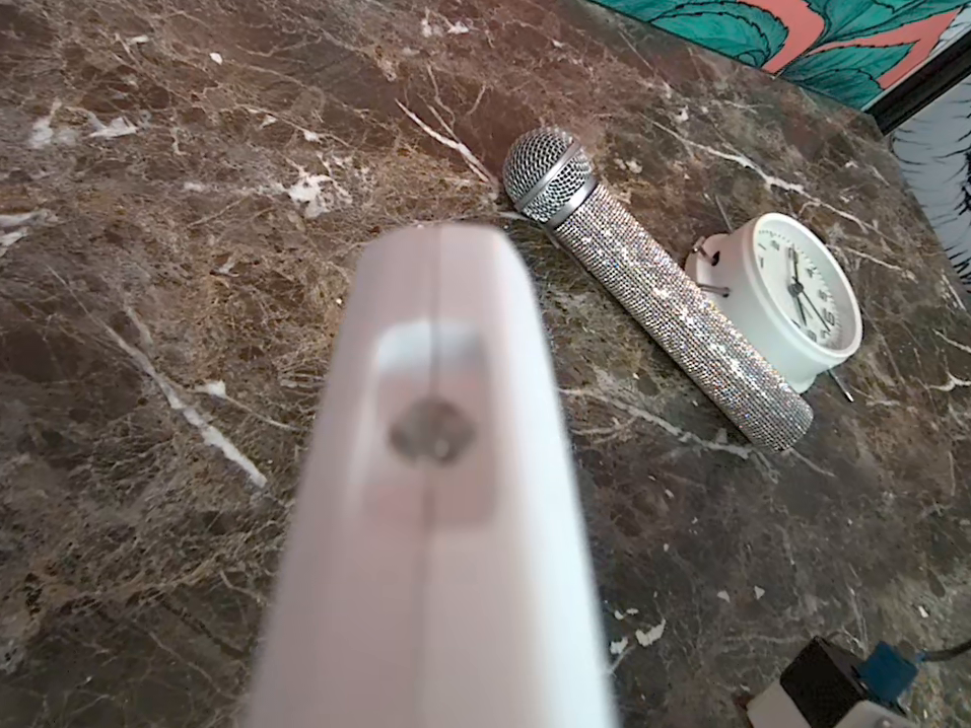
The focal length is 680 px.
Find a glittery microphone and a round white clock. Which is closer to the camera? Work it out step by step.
Glittery microphone: at (554, 187), depth ≈ 38.5 cm
Round white clock: at (771, 276), depth ≈ 44.8 cm
Compare the depths: 38.5 < 44.8
Answer: glittery microphone
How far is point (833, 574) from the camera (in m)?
0.410
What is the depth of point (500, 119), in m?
0.455
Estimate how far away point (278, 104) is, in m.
0.366
